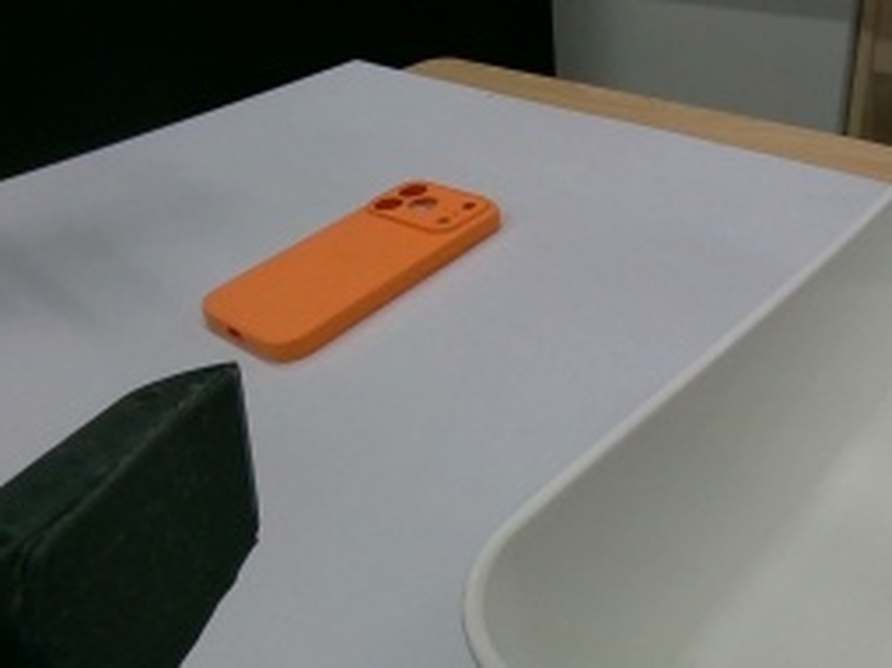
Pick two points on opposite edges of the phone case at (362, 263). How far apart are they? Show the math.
Actual size ~ 14.9 cm
Endpoints: (232, 337), (481, 196)
Size in the image = sqrt((481 - 232)**2 + (337 - 196)**2) = 286 px
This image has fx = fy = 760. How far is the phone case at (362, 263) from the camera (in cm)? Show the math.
Distance = focal length * actual size / size in the image = 760 * 14.9 / 286 = 39.6 cm
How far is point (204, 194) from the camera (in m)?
0.491
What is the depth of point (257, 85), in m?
1.284
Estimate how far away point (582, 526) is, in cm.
14.1
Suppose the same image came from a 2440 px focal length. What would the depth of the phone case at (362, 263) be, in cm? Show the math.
Distance = focal length * actual size / size in the image = 2440 * 14.9 / 286 = 127.1 cm
